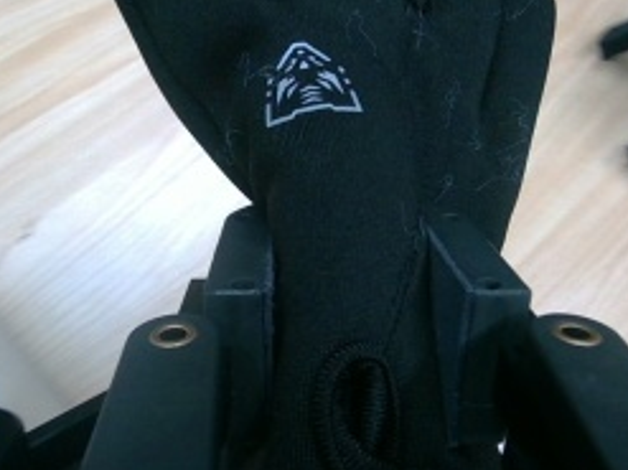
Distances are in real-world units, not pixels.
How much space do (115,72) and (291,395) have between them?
12.04 inches

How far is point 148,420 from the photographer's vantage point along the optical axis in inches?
2.34

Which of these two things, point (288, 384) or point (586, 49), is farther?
point (586, 49)

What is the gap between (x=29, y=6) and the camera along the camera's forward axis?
0.35 meters

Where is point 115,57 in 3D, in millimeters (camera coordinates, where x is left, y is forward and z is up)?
(124, 346, 111)

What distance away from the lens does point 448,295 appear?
3.59 inches

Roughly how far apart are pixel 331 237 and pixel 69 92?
0.948 feet

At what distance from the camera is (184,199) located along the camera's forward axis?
311mm

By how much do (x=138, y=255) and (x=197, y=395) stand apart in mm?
243

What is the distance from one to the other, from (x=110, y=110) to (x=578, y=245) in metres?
0.29

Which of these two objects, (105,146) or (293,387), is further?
(105,146)

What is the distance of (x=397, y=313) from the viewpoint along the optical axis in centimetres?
9.5

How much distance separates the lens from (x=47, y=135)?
31.5cm

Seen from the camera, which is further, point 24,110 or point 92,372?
point 24,110

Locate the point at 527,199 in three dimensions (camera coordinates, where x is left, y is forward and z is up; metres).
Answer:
(-0.131, 0.343, 0.022)

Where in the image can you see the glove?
(364, 107)

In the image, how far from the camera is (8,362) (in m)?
0.23

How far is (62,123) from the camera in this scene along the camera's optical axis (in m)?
0.32
